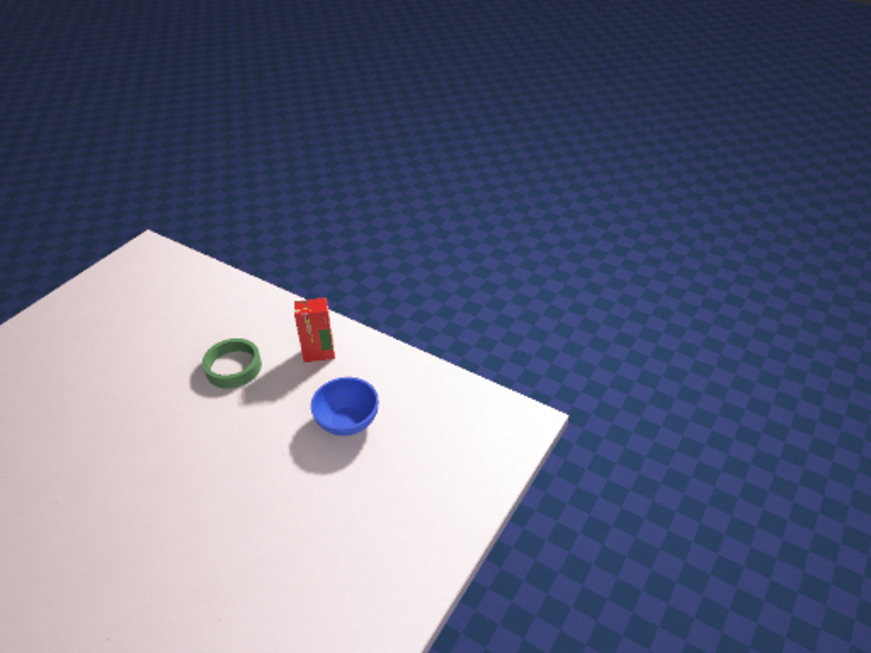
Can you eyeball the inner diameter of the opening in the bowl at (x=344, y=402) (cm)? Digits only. 9
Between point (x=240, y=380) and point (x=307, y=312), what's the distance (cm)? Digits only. 16
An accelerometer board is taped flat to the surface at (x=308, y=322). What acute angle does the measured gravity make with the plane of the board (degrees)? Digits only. 2
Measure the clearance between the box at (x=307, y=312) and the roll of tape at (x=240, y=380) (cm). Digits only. 7
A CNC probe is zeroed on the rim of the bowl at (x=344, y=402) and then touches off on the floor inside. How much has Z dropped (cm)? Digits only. 4
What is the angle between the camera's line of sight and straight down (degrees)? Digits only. 46
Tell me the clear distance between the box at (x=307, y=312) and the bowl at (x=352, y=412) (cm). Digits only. 9
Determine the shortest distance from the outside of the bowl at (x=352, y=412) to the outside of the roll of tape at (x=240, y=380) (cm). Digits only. 14
